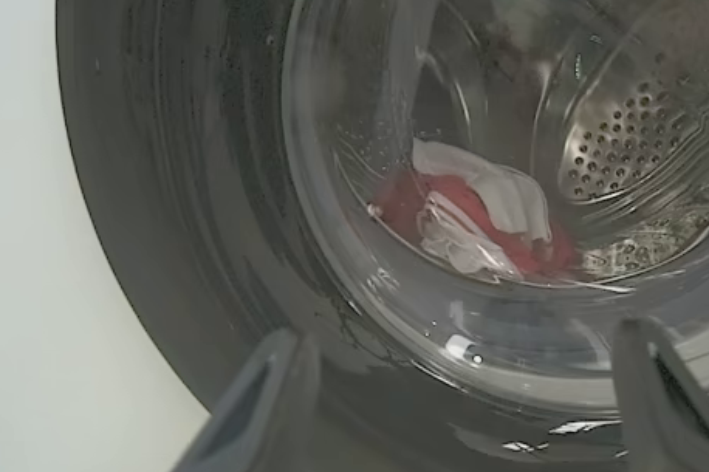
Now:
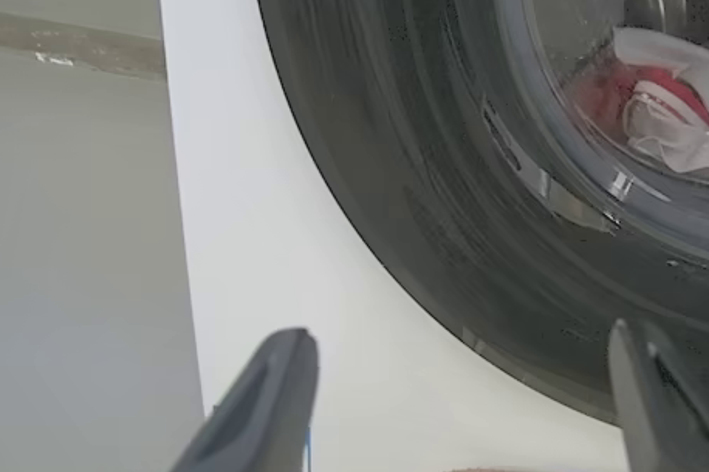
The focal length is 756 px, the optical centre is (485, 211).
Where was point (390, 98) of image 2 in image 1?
[196, 200]
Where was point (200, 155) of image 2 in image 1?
[3, 241]
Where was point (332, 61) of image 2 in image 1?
[141, 165]
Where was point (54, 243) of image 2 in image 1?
out of view
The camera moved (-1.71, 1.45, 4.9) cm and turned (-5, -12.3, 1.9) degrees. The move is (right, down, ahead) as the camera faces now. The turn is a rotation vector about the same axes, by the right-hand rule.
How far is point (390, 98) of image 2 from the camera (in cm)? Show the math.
Same point in image 1: (196, 200)
Lens distortion: small
With the camera's turn undone = (196, 200) rotated by (5, 12.3, -1.9) degrees = (368, 142)
Disparity in y = 142 − 98 = 44 px
Pixels from centre = 142 − 211 = -69 px
Depth = (focal length × move down − pixels from centre × move ahead) ÷ disparity = (756 × 1.45 − (-69) × 4.9) ÷ 44 = (1096.2 − (-338.1)) ÷ 44 = 1434.3 ÷ 44 = 32.6 cm
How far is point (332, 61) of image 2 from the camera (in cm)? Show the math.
Same point in image 1: (141, 165)
Lens distortion: small
With the camera's turn undone = (141, 165) rotated by (5, 12.3, -1.9) degrees = (318, 112)
Disparity in y = 112 − 61 = 51 px
Pixels from centre = 112 − 211 = -99 px
Depth = (focal length × move down − pixels from centre × move ahead) ÷ disparity = (756 × 1.45 − (-99) × 4.9) ÷ 51 = (1096.2 − (-485.1)) ÷ 51 = 1581.3 ÷ 51 = 31.0 cm
